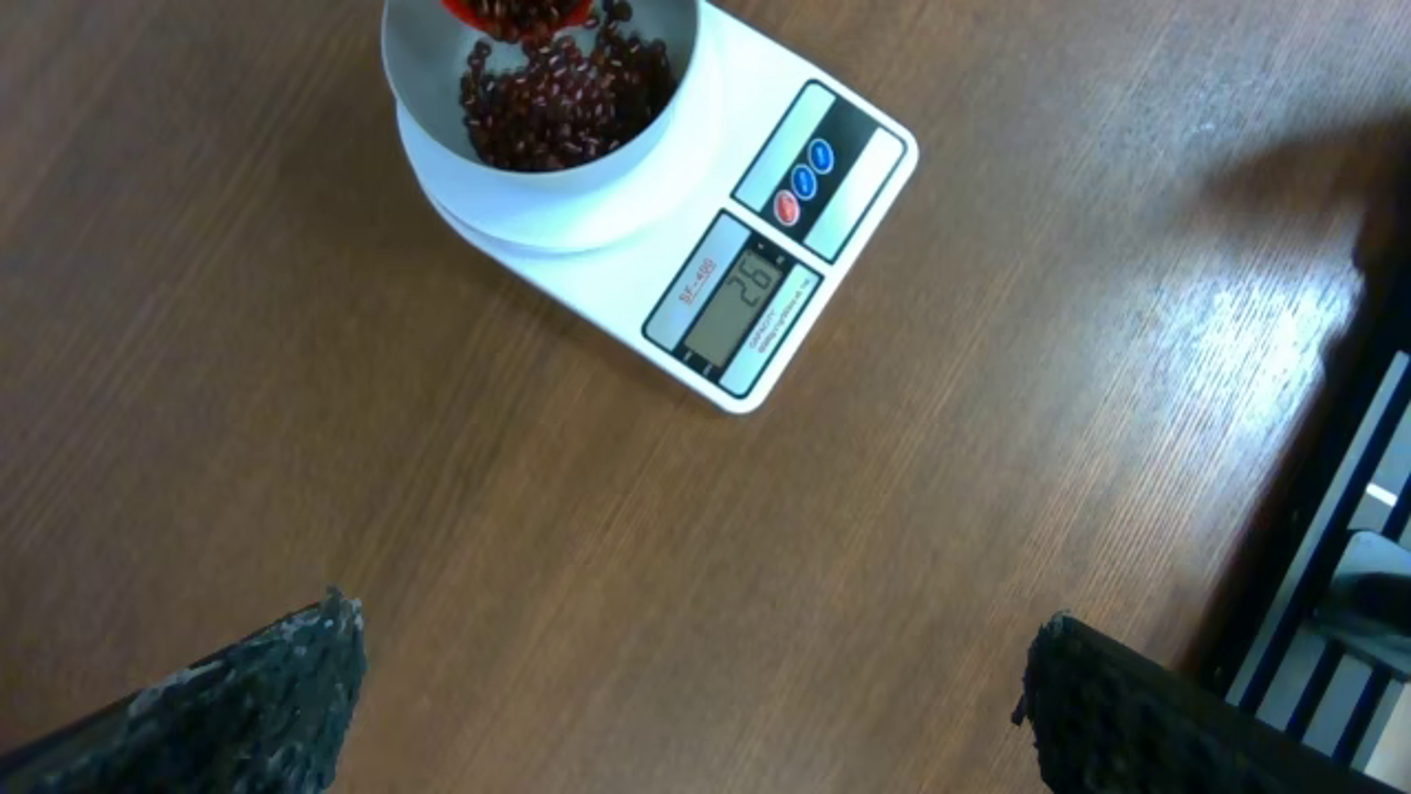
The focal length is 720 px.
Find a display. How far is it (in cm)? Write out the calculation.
Position in the image: (752, 279)
Edge pixels: (701, 357), (764, 261)
Apparent size = sqrt((764 - 701)^2 + (357 - 261)^2) = 115 px
Actual size ≈ 5.1 cm
Distance = focal length * actual size / apparent size = 720 * 5.1 / 115 = 31.9 cm
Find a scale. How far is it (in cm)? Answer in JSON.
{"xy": [697, 254], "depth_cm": 31.9}
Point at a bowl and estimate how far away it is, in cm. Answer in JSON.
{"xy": [428, 40], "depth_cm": 28.6}
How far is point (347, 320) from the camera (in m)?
0.344
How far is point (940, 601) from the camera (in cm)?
32.0
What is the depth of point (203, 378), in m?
0.344
